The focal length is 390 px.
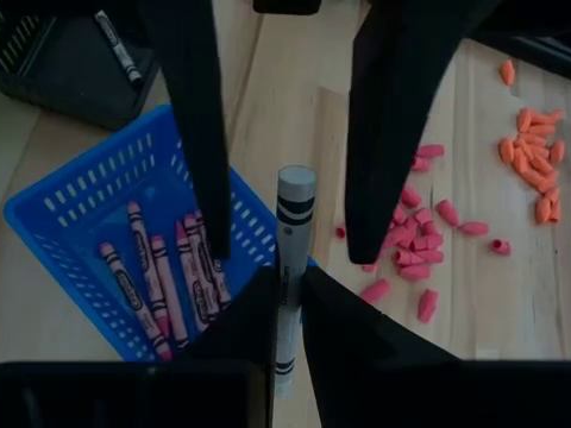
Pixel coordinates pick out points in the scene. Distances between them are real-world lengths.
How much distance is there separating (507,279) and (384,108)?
0.335 m

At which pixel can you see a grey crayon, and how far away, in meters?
[294,220], 0.091 meters

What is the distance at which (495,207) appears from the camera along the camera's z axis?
0.379 metres

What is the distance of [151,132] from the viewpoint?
0.778 feet

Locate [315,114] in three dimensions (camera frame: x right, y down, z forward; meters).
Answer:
(0.025, -0.086, 0.341)

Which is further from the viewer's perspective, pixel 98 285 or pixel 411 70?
pixel 98 285

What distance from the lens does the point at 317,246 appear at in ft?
0.995

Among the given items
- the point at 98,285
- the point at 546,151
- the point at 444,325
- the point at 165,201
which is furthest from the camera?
the point at 546,151

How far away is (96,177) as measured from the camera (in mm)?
226

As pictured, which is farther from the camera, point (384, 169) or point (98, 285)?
point (98, 285)

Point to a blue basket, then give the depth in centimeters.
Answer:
[61, 207], 21.8 centimeters

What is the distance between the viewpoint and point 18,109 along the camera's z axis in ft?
0.836

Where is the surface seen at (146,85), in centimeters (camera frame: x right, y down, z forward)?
(-8.8, -8.2, 23.9)

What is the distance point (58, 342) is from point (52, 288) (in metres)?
0.034

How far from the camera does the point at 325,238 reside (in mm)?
308

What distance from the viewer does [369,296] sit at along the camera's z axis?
30.1 centimetres

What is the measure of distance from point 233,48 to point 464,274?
0.278 metres

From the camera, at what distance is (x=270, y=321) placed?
0.243 ft

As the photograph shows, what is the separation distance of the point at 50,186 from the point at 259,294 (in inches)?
6.63
